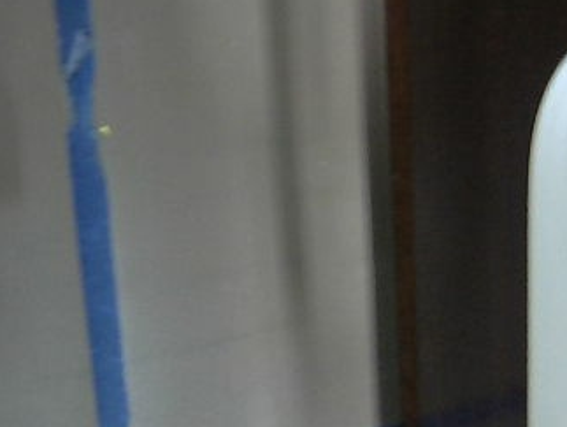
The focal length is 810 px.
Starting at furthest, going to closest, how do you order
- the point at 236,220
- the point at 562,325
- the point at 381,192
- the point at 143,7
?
the point at 381,192 > the point at 236,220 > the point at 143,7 > the point at 562,325

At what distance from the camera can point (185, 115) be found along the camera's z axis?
0.793 ft

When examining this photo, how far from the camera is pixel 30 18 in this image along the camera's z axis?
21.7 cm

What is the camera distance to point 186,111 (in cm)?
24.2

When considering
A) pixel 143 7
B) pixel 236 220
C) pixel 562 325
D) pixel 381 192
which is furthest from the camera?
pixel 381 192

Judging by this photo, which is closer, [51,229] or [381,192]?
[51,229]

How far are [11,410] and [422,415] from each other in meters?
0.14

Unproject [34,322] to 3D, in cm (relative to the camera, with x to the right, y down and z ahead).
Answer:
(-7.3, 3.2, 23.5)

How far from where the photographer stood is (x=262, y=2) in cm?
24.5

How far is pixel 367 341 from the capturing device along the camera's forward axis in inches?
11.27

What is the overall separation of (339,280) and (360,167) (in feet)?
0.13

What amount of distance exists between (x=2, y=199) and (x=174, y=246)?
0.05 m

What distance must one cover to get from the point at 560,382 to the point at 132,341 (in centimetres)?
13.8

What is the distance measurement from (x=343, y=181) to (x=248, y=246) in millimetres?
39

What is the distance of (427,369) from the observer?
285mm

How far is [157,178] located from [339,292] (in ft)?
0.25

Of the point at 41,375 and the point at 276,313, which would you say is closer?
the point at 41,375

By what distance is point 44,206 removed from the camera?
229 mm

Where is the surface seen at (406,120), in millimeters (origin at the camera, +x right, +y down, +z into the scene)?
(40, -30, 267)

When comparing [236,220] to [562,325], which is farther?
[236,220]

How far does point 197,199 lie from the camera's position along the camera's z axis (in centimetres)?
24.9

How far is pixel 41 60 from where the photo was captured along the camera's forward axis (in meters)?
0.22

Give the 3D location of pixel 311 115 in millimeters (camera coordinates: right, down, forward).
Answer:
(9, -31, 260)
